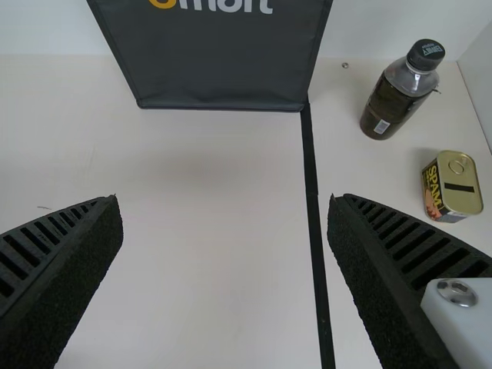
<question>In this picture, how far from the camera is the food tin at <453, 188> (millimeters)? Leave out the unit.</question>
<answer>430</answer>
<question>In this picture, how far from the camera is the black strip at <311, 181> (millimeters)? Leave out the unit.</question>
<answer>483</answer>
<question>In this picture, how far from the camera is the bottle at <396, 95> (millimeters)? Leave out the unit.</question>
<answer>427</answer>
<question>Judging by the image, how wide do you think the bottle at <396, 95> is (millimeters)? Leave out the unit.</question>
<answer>72</answer>
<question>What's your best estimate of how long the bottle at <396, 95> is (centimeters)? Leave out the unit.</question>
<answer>16.6</answer>
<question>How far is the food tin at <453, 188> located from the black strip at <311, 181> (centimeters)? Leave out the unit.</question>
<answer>20.2</answer>
